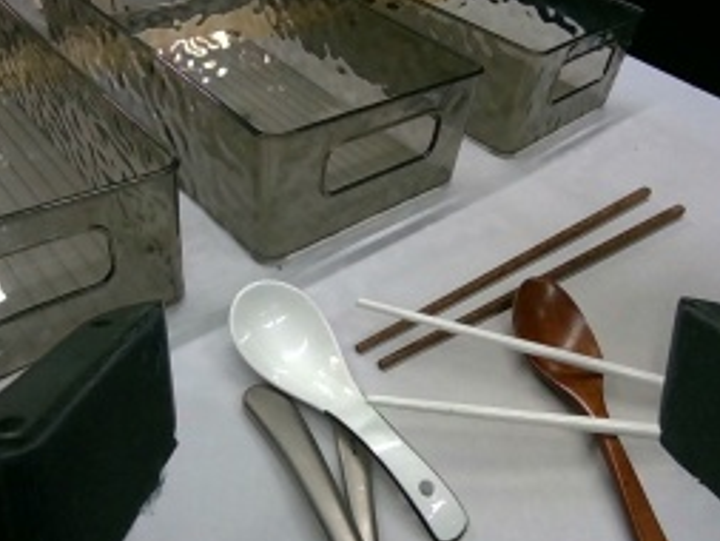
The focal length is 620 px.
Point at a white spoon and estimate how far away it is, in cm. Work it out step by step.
Location: (283, 337)
Edges: (240, 291), (465, 517)
Apparent span = sqrt((465 - 240)**2 + (517 - 291)**2) = 319 px
Actual span ~ 13.2 cm
Depth = focal length * actual span / apparent span = 620 * 13.2 / 319 = 25.7 cm
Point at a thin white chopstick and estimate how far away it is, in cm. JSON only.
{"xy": [607, 425], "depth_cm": 25.6}
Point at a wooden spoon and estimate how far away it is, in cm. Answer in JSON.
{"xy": [547, 320], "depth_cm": 29.3}
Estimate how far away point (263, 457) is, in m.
0.242
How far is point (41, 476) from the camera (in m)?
0.062
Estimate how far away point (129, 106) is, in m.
0.363
